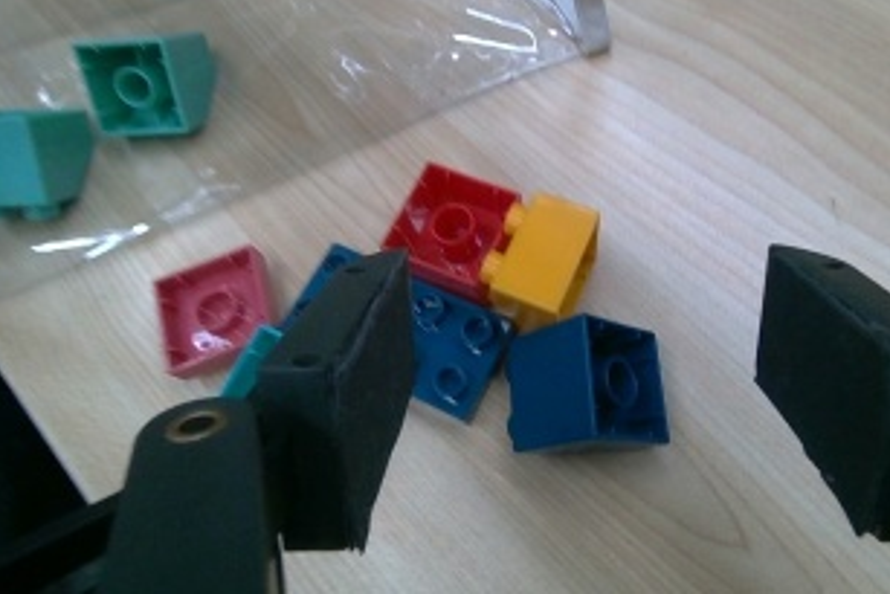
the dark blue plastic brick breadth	0.040 meters
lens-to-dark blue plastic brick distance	0.158 meters
